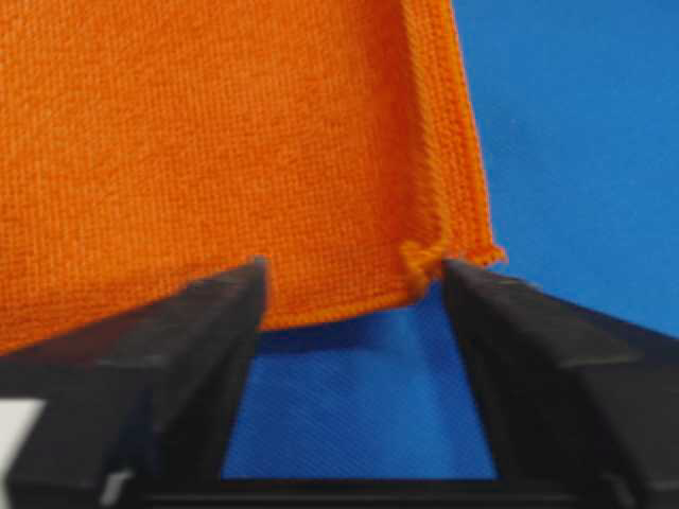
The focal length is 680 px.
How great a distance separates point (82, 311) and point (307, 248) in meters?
0.06

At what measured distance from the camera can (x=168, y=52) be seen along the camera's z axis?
19.1cm

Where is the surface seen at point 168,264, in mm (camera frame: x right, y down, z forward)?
(-43, 4, 184)

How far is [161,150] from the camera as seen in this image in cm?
18.4

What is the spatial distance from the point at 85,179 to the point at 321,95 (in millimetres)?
69

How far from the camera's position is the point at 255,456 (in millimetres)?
170

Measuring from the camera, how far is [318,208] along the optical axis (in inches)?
7.32

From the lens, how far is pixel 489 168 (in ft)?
0.62

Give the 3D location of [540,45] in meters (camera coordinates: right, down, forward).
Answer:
(0.062, -0.060, 0.196)

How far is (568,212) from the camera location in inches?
7.36

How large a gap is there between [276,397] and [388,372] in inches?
1.16

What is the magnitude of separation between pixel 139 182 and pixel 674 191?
0.15 metres

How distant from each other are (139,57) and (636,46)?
0.14 m

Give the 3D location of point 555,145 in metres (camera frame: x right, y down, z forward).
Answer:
(0.065, -0.030, 0.191)

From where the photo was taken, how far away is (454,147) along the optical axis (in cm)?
18.1

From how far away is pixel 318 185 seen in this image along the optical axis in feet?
0.61

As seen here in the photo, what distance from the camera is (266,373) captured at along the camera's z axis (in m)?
0.17

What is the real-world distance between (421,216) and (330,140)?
0.114ft
